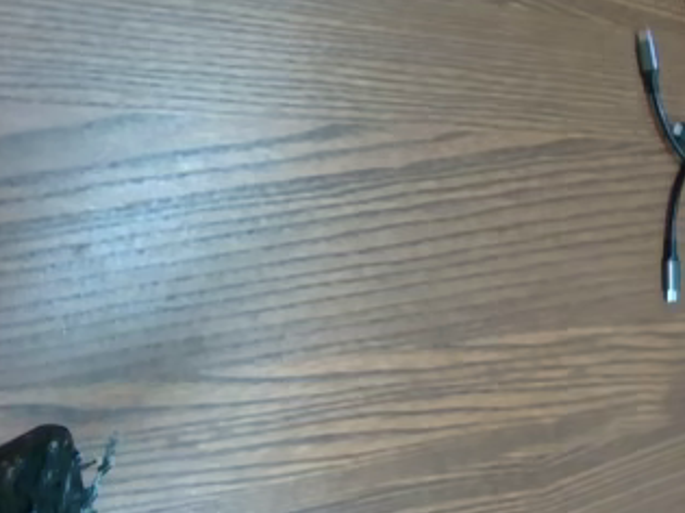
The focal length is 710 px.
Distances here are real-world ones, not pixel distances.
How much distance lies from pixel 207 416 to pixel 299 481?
57mm

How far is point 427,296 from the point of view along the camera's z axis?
38.9 cm

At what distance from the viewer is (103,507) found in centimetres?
32.6

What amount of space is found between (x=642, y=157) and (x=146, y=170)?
317mm

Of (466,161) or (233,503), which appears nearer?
(233,503)

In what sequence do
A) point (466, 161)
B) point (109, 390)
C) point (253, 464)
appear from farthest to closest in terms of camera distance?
point (466, 161) → point (253, 464) → point (109, 390)

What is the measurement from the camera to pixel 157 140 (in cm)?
33.6

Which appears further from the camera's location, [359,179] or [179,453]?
[359,179]

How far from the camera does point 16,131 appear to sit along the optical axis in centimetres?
31.4

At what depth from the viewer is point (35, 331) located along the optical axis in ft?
1.039

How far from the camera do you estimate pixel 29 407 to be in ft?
1.035

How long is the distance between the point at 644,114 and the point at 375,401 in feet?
0.880

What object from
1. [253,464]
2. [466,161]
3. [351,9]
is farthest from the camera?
[466,161]

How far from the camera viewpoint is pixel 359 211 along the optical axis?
1.231ft

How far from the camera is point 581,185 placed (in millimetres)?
434

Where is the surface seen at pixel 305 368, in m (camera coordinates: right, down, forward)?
(-0.017, 0.056, 0.362)

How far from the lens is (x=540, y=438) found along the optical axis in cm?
41.8

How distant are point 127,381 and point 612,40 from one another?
35.9cm

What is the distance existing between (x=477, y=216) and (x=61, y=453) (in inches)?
13.00

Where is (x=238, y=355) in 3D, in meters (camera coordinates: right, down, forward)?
(-0.048, 0.047, 0.349)

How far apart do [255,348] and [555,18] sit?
274 millimetres

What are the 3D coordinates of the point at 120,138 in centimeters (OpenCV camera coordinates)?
(-9.9, -5.4, 33.0)

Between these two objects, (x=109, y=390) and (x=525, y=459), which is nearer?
(x=109, y=390)
